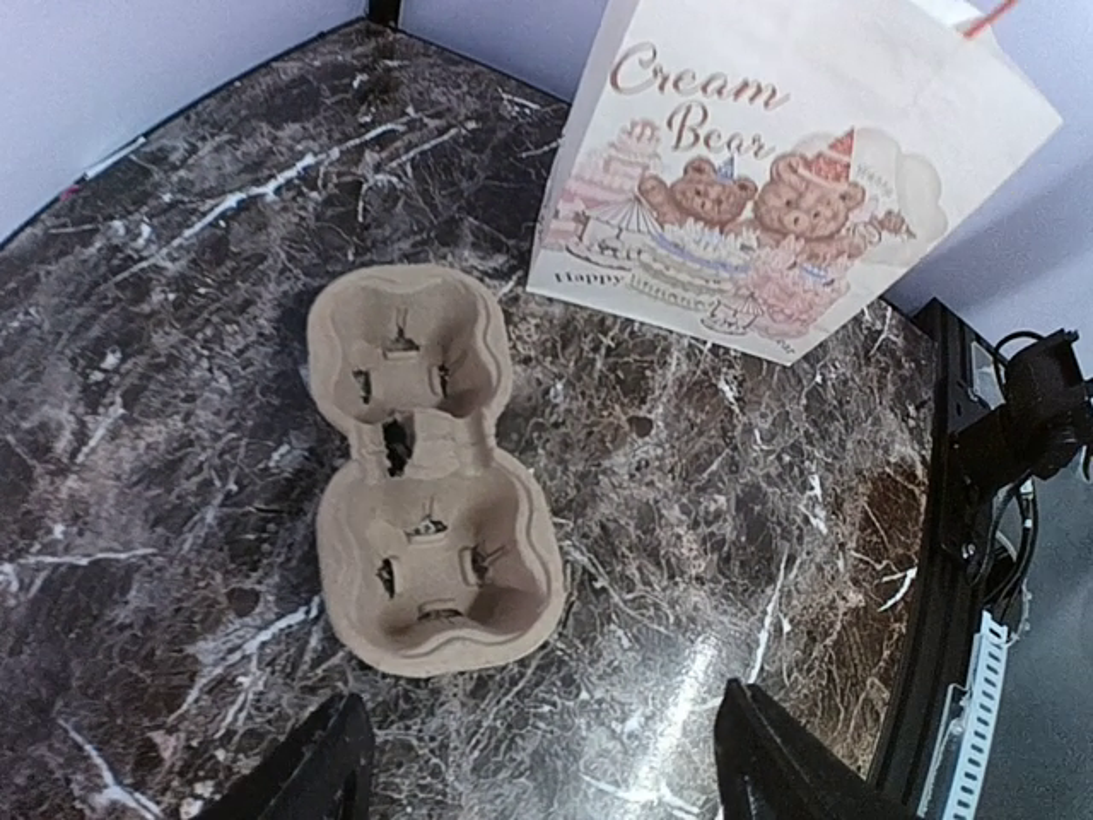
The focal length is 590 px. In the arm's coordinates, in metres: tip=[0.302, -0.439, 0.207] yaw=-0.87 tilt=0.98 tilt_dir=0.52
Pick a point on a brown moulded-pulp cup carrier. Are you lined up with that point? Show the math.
Brown moulded-pulp cup carrier: pixel (438, 547)
Going straight down, the gripper lands at: (443, 725)
Offset right in the image: about -0.006 m
Offset up in the image: about 0.090 m
Image right, in the arm's axes = (cos(yaw), sin(yaw)) = (cos(-0.87), sin(-0.87)) = (0.645, -0.764)
Image up, in the arm's axes = (-sin(yaw), cos(yaw)) = (0.764, 0.645)
Move = offset right * image right + offset up * image up = -0.006 * (0.645, -0.764) + 0.090 * (0.764, 0.645) = (0.065, 0.063) m
Goal = tip + move = (0.302, -0.439) + (0.065, 0.063) = (0.367, -0.376) m
Length of the move = sqrt(0.065^2 + 0.063^2) = 0.091 m
Lined up (within 0.02 m)? 0.091 >= 0.02, so no
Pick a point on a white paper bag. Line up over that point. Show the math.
White paper bag: pixel (764, 158)
Going straight down, the gripper lands at: (443, 725)
Offset right in the image: about 0.134 m
Offset up in the image: about 0.253 m
Image right, in the arm's axes = (cos(yaw), sin(yaw)) = (cos(-0.87), sin(-0.87)) = (0.645, -0.764)
Image up, in the arm's axes = (-sin(yaw), cos(yaw)) = (0.764, 0.645)
Move = offset right * image right + offset up * image up = 0.134 * (0.645, -0.764) + 0.253 * (0.764, 0.645) = (0.280, 0.061) m
Goal = tip + move = (0.302, -0.439) + (0.280, 0.061) = (0.582, -0.378) m
Length of the move = sqrt(0.280^2 + 0.061^2) = 0.287 m
Lined up before moving (within 0.02 m)? 0.287 >= 0.02, so no
